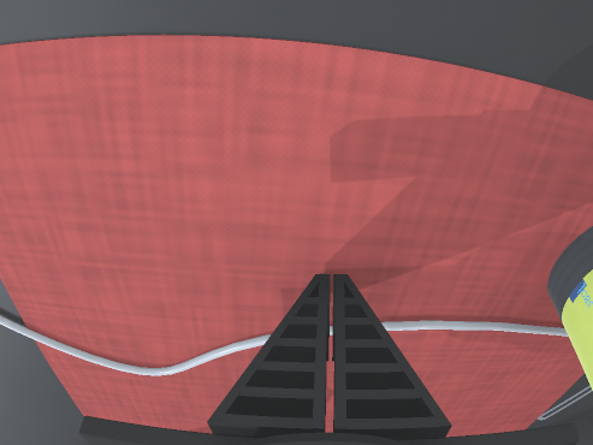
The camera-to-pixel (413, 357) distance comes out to 17.3 cm.
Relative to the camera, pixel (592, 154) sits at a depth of 10.8 cm.
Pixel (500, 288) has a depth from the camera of 14.5 cm.
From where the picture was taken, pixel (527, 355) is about 17.8 cm away.
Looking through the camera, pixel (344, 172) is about 11.4 cm away.
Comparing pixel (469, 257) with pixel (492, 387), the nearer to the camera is pixel (469, 257).
